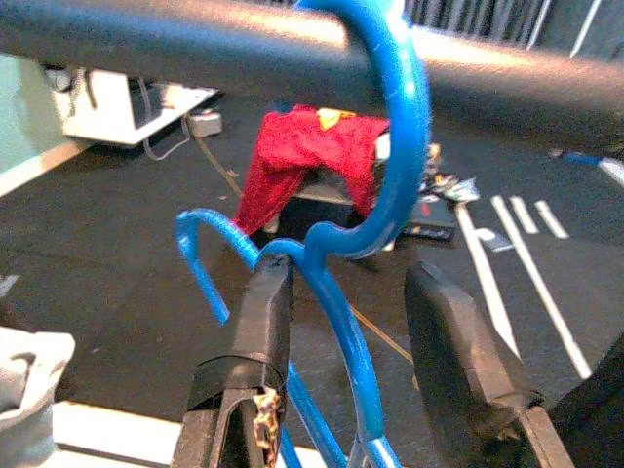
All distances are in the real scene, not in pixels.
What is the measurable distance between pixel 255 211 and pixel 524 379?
123.9cm

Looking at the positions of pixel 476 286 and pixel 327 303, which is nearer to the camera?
pixel 327 303

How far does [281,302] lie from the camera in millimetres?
81

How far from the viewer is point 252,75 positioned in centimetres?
9.7

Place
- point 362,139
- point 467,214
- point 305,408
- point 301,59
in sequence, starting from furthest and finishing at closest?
1. point 467,214
2. point 362,139
3. point 305,408
4. point 301,59

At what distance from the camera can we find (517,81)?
8.0cm

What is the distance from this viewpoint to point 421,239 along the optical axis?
4.875ft

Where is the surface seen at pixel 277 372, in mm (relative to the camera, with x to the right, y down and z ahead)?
(-6, 25, 69)

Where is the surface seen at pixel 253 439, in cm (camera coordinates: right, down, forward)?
(-0.9, 3.3, 6.1)

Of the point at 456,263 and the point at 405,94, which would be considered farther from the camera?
the point at 456,263

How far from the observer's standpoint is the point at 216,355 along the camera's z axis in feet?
0.221

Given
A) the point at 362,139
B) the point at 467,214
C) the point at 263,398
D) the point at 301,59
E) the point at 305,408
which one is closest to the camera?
the point at 263,398

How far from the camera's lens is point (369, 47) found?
7.7 centimetres

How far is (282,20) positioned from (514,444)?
0.288 feet

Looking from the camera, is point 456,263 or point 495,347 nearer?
point 495,347

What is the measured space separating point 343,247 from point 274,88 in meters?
0.044

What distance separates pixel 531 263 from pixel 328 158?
865 mm

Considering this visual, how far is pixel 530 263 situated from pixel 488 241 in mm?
163

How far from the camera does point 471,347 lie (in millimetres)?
69

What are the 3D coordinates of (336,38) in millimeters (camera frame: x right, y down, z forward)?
(5, -38, 77)

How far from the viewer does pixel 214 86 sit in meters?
0.106

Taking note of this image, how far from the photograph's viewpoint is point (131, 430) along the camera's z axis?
87.6cm

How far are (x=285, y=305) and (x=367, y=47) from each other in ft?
0.179
